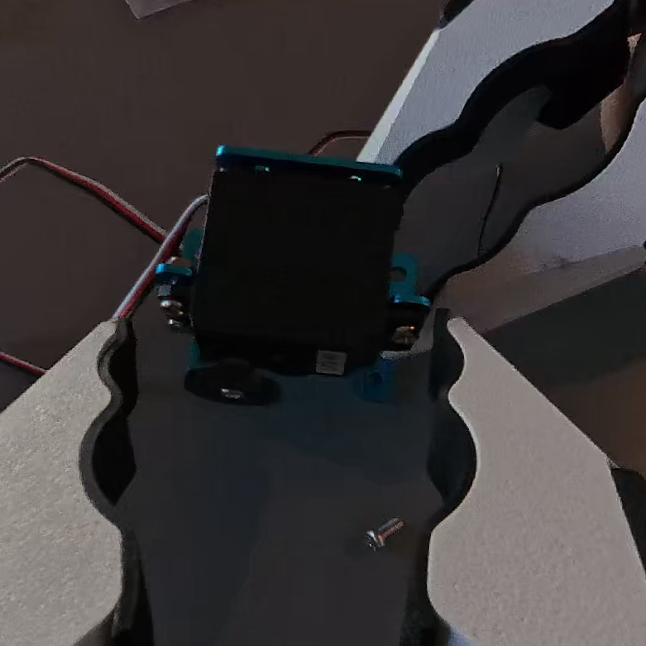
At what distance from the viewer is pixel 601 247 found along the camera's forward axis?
0.499ft

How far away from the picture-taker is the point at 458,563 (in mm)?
76

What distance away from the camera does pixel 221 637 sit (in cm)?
15.0

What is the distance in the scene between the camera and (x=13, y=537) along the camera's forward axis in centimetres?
7.7

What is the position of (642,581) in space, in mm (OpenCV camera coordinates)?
(36, 30, 75)

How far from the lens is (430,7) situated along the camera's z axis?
299 millimetres

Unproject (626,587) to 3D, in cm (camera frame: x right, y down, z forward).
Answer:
(3.4, 3.0, 7.4)

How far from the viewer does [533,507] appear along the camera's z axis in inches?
3.32

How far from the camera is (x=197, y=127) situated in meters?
0.247

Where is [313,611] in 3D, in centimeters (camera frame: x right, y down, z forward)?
(-0.2, 7.0, 15.5)

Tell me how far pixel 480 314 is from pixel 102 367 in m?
0.093

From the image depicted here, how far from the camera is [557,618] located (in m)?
0.070

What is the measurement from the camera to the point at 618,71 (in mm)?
185
